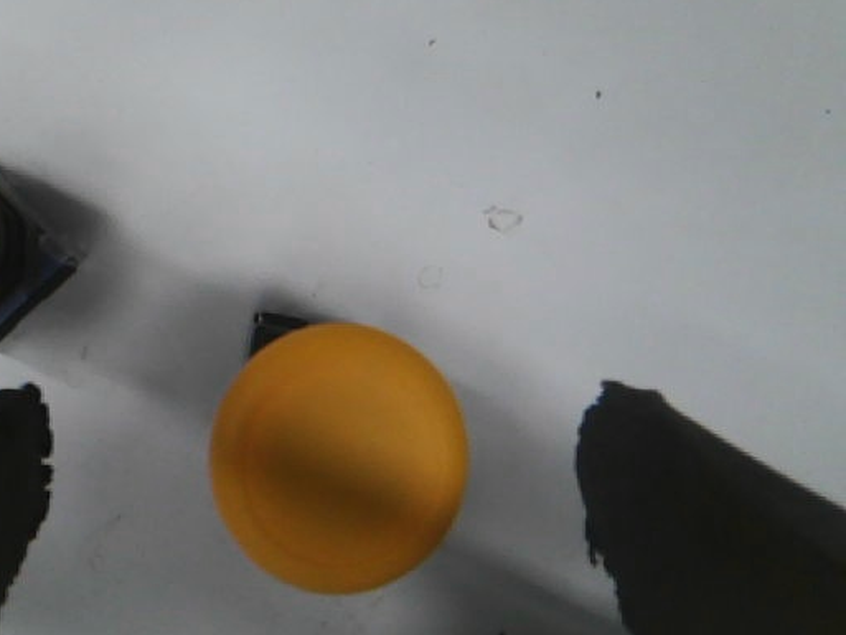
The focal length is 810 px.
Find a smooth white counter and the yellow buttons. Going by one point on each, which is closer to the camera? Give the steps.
Smooth white counter: pixel (366, 81), depth ≈ 20.0 cm
Yellow buttons: pixel (340, 456), depth ≈ 11.7 cm
Compare the depths: 11.7 < 20.0
Closer to the camera: yellow buttons
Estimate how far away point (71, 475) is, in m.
0.185
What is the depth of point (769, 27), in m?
0.214
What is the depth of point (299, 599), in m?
0.188
